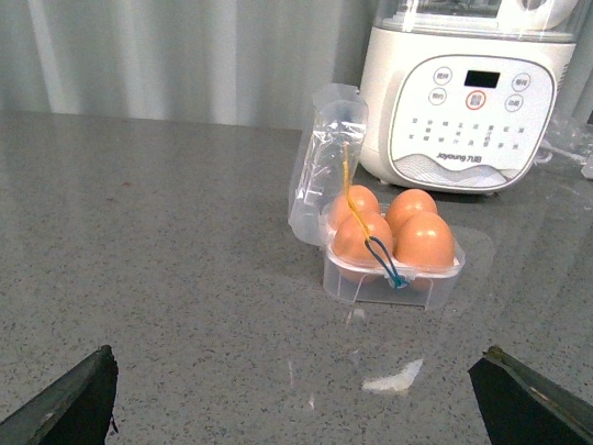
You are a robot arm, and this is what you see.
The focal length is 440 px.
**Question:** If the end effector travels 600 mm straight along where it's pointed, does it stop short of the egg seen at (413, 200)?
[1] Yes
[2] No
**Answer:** [2]

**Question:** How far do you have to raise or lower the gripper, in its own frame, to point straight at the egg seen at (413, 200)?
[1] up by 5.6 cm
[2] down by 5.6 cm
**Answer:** [2]

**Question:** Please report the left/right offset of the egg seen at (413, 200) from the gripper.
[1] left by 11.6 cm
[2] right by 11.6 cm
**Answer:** [2]

